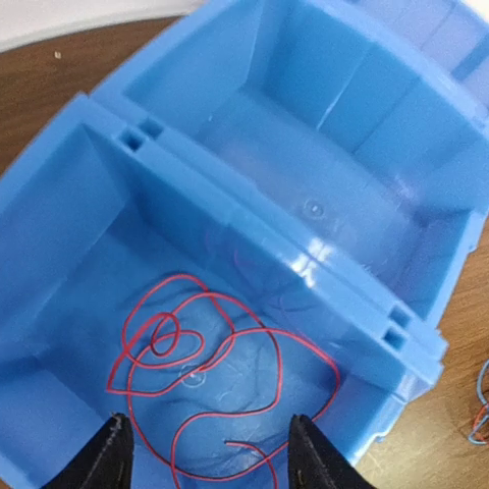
what's the side-to-side gap from the fingers to the blue bin at x=282, y=153
Use millimetres.
58 right
What advance is still needed to bring the fingertips level with the blue bin at x=282, y=153, in millimetres? Just the number.
209
